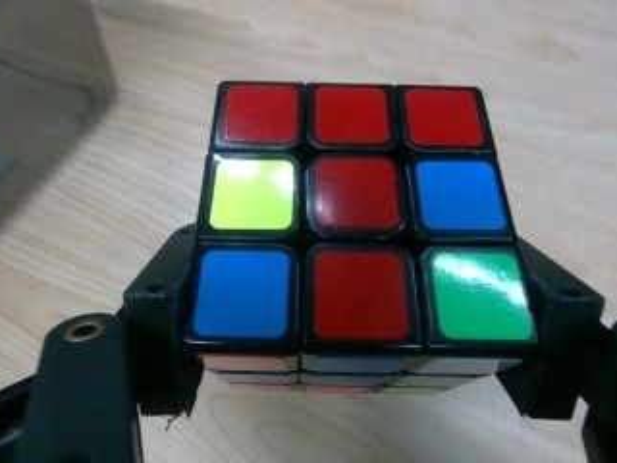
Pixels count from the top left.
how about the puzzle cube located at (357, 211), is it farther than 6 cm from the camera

Yes.

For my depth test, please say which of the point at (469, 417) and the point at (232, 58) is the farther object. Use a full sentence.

From the camera's viewpoint, the farther of the point at (469, 417) and the point at (232, 58) is the point at (232, 58).

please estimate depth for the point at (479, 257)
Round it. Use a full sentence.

From where the picture was taken, the point at (479, 257) is about 8 cm away.

